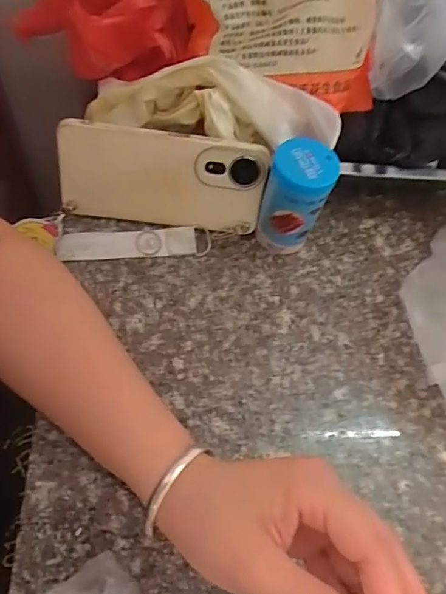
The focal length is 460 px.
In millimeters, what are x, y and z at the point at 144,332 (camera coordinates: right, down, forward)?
(-60, 27, 349)

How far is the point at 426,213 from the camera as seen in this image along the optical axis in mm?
442

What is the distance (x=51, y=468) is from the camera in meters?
0.294

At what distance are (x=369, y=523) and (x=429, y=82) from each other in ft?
1.164

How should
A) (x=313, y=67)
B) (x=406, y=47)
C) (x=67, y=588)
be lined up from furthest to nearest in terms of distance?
(x=313, y=67), (x=406, y=47), (x=67, y=588)

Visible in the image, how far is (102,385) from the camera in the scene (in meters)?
0.259

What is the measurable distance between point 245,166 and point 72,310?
174 millimetres

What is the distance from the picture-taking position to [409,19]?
30.3cm

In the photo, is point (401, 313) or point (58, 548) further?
point (401, 313)

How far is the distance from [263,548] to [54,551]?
14.7 cm

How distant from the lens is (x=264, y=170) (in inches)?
14.34

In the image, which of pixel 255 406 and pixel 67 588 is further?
pixel 255 406

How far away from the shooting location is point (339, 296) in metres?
0.387

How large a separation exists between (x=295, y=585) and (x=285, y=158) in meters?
0.272

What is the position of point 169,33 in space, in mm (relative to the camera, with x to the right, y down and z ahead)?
(-45, -219, 378)

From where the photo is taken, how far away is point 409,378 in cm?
35.9

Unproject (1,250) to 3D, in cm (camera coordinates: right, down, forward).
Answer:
(-13.9, -2.9, 28.7)

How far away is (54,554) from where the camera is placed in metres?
0.272

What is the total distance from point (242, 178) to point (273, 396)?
172 millimetres

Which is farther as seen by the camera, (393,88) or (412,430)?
(393,88)

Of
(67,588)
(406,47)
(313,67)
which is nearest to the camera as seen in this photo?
(67,588)

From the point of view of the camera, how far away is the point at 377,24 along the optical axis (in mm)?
346

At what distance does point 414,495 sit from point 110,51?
411 mm
